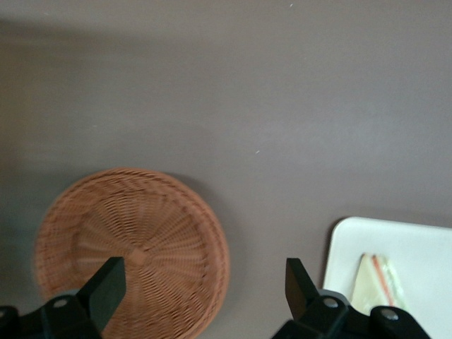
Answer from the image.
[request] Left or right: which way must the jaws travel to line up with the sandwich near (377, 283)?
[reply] right
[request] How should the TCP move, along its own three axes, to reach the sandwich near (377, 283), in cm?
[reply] right: 26.4, down: 17.9, forward: 26.5
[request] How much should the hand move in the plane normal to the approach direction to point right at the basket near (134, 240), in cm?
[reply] left: 13.7, down: 10.2
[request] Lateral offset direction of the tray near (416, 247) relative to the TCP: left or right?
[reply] right
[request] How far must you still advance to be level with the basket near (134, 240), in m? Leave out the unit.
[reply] 0.266
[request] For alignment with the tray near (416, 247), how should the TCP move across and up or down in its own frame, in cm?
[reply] right: 32.6, down: 11.8
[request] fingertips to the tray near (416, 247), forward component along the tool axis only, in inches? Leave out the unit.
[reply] 10.6
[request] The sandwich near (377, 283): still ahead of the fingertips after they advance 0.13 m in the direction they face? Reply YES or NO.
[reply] YES
